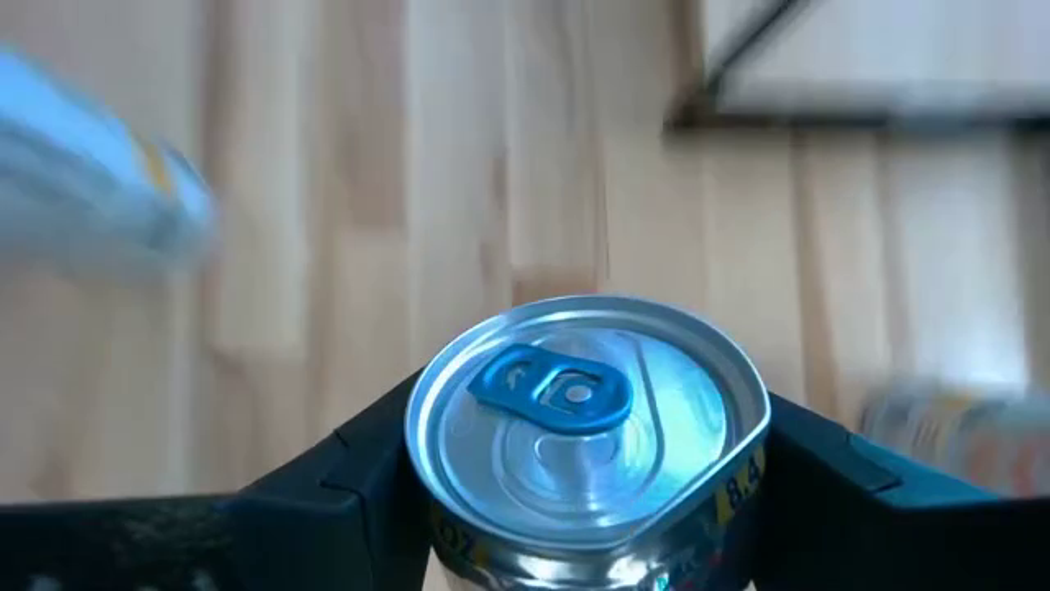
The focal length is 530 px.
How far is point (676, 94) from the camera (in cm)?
25.7
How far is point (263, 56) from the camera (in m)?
0.238
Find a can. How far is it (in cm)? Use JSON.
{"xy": [588, 412], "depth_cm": 7.4}
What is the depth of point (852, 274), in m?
0.257
